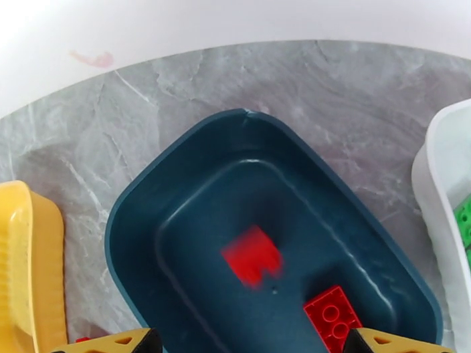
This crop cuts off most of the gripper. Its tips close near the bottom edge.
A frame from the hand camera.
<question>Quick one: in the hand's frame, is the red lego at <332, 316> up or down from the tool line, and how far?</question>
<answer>Go 8 centimeters down.</answer>
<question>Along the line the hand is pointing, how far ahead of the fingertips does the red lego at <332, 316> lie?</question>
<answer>Around 8 centimeters forward.</answer>
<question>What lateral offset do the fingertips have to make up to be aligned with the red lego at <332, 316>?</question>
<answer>Should be 6 centimeters right.</answer>
